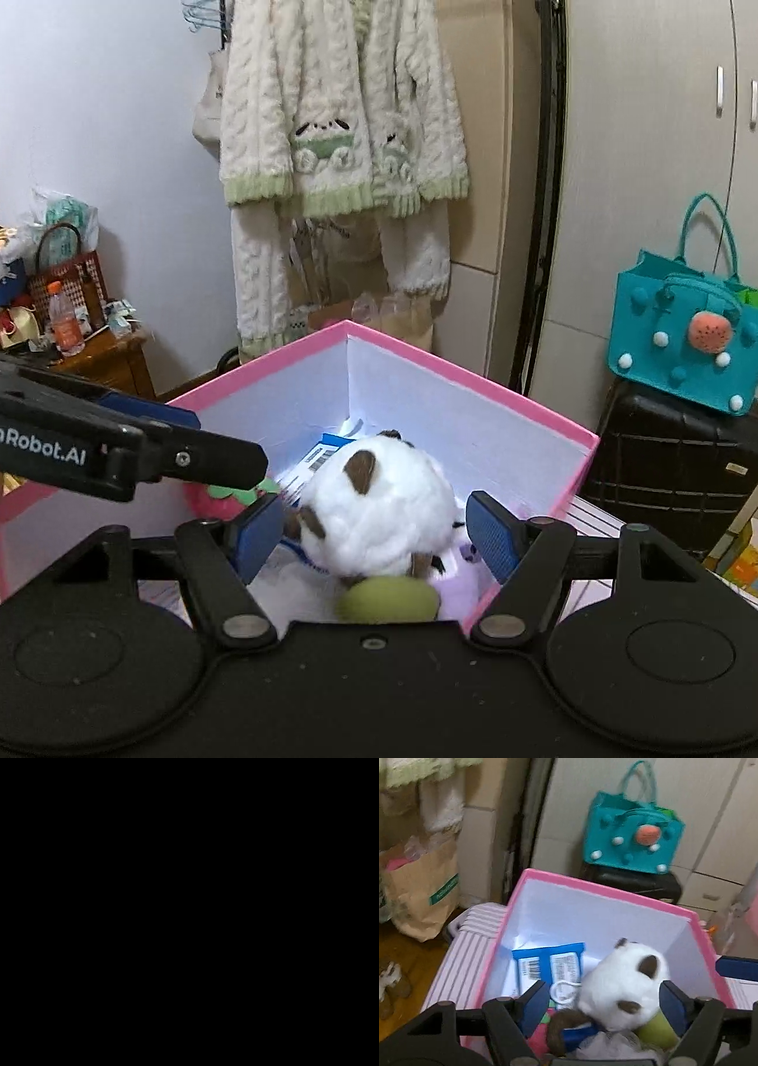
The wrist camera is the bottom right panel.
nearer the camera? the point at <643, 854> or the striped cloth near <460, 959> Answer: The striped cloth near <460, 959>, by the look of it.
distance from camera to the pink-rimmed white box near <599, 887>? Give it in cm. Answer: Approximately 29.1 cm.
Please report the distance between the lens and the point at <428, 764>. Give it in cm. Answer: 58.4 cm or so.
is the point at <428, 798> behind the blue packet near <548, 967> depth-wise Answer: yes
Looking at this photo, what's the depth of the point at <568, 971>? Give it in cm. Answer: About 28.3 cm.
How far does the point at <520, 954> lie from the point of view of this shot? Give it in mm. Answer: 309 mm from the camera.
